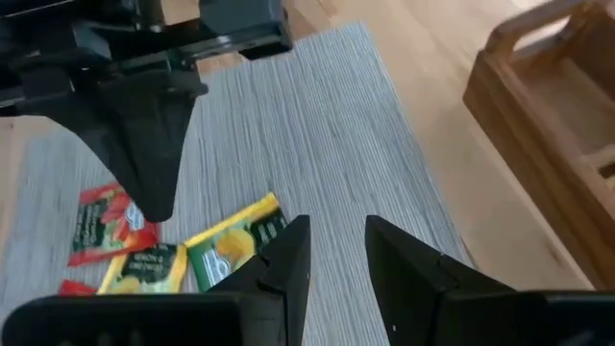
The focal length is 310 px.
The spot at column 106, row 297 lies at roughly 3.4 cm from the camera.
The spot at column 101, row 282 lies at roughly 23.7 cm from the camera.
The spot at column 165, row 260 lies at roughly 22.6 cm from the camera.
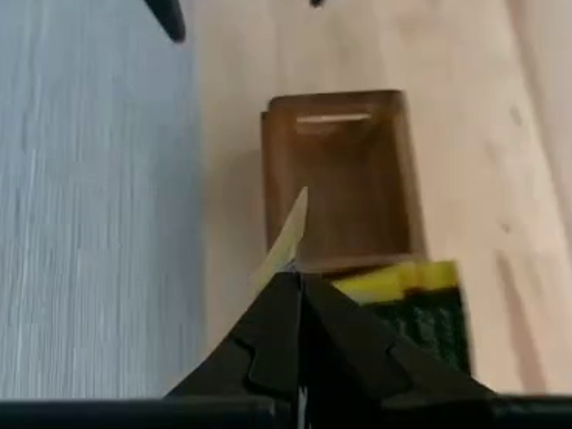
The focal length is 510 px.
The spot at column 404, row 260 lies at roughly 23.9 cm from the camera.
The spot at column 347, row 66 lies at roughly 33.1 cm from the camera.
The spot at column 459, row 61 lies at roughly 33.5 cm from the camera.
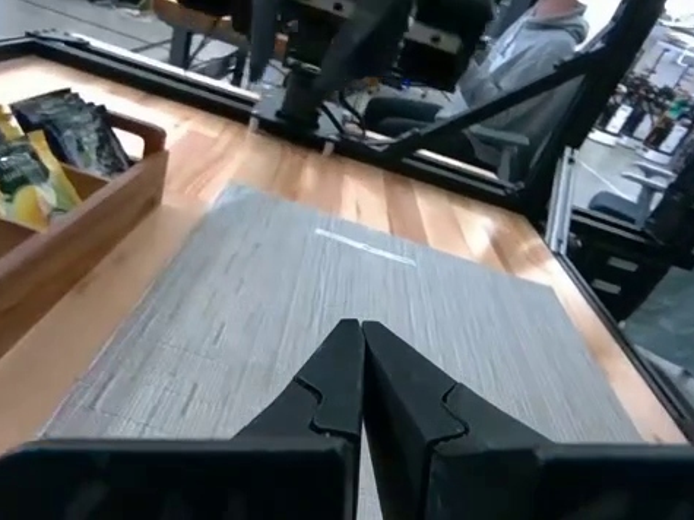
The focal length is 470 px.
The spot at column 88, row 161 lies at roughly 32.5 cm from the camera.
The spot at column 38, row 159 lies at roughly 27.4 cm from the camera.
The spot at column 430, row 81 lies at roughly 29.7 cm from the camera.
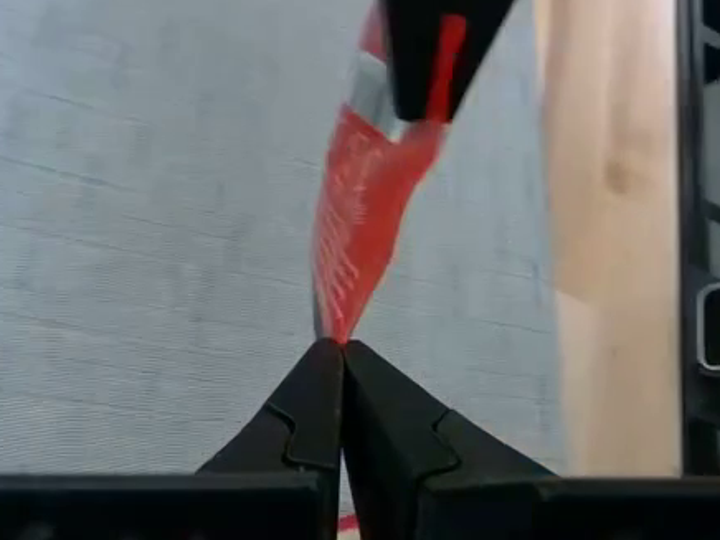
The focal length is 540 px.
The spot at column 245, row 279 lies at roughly 20.4 cm from the camera.
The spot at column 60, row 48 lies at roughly 20.2 cm from the camera.
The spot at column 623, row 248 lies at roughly 29.2 cm from the camera.
